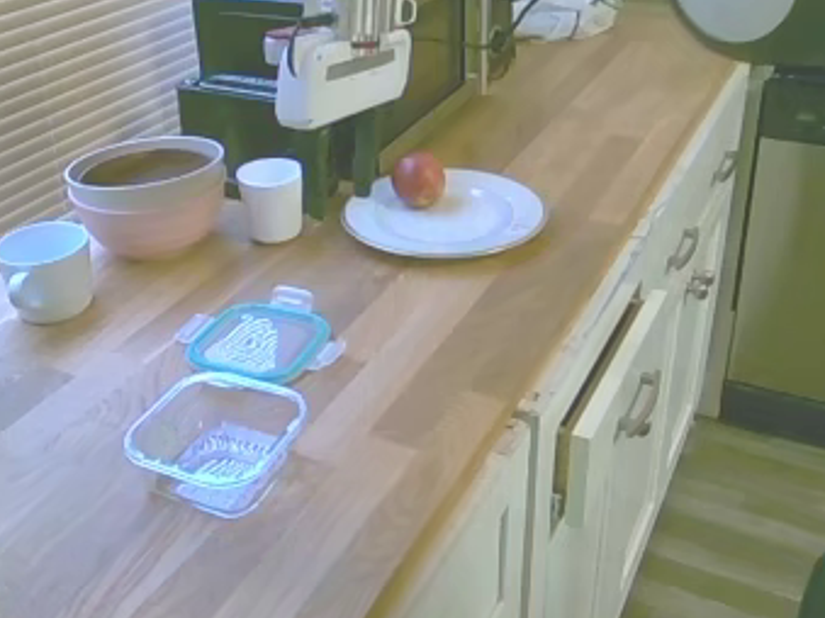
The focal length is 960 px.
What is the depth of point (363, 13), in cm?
86.3
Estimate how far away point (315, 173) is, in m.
0.911
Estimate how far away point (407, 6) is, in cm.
92.9
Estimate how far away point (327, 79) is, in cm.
86.2
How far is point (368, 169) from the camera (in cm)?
99.0
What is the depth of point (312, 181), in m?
0.917
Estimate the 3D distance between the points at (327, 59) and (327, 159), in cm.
9.9
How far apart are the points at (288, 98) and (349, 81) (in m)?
0.076
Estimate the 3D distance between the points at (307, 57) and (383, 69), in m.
0.135
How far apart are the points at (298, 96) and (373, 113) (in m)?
0.145
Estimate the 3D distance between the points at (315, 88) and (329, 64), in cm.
3.3
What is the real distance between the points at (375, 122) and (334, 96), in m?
0.105
